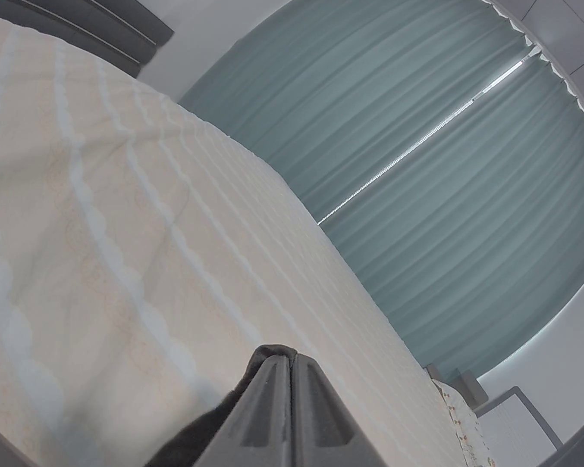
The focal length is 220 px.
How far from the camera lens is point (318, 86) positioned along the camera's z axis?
1423mm

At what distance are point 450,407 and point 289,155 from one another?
5.887 feet

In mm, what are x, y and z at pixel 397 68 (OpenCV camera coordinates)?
(735, -1157, 1269)

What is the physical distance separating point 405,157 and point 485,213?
650 millimetres

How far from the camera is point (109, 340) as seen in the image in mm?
89

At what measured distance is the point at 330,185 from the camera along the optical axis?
4.726ft

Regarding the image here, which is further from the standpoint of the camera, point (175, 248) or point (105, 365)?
point (175, 248)

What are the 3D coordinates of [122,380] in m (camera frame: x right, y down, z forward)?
(-0.086, 0.073, 0.082)

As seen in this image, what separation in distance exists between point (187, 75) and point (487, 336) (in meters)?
3.11

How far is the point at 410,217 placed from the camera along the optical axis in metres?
1.31

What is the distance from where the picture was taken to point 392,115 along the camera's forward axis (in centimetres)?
130.6

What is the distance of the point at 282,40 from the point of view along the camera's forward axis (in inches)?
57.49

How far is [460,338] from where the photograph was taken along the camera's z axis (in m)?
1.24

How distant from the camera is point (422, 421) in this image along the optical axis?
16.33 inches

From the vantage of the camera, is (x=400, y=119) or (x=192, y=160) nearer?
(x=192, y=160)

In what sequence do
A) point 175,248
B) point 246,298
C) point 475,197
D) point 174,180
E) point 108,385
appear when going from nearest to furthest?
point 108,385, point 175,248, point 246,298, point 174,180, point 475,197

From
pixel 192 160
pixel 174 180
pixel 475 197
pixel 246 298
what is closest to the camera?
pixel 246 298

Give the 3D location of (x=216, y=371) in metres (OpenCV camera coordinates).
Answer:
(-0.052, 0.096, 0.134)

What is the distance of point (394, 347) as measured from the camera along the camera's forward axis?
724mm

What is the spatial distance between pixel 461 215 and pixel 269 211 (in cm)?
133.2

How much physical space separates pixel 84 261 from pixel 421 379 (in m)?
1.16

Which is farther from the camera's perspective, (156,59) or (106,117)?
(156,59)

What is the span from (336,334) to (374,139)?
4.403 feet
